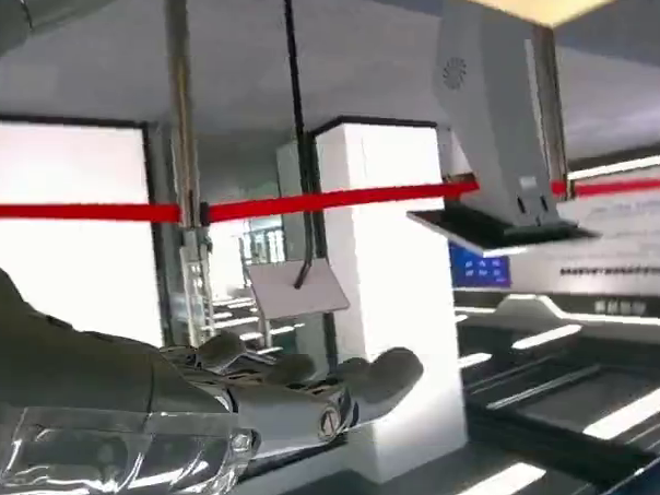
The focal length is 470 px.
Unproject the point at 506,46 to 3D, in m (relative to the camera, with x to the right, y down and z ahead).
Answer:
(0.497, -0.570, 1.371)

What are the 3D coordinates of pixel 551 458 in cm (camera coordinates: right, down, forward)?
(156.0, 149.7, 340.7)

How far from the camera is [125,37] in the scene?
7.178ft

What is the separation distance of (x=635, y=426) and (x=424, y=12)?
130.85 inches

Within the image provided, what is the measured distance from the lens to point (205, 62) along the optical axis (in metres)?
2.414

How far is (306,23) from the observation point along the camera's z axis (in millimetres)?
2112

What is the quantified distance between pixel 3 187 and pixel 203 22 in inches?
70.25

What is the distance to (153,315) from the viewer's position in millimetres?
3097

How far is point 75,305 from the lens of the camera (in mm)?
2862

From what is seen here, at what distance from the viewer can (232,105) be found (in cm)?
307.5

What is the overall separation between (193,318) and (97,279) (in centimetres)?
68.1

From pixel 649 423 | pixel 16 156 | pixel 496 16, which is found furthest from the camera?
pixel 649 423

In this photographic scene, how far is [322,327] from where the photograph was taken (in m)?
3.920

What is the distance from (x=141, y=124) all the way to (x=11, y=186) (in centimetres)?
93.2

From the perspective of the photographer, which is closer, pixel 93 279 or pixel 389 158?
pixel 93 279

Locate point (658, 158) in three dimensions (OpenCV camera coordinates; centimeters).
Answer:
(387.7, -104.9, 581.7)

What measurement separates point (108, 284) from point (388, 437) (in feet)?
7.339

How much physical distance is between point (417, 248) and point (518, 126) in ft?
7.860

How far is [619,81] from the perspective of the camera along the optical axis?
10.906ft

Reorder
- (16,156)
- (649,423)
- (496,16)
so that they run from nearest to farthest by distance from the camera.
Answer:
(496,16), (16,156), (649,423)

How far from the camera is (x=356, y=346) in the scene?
3.533 meters
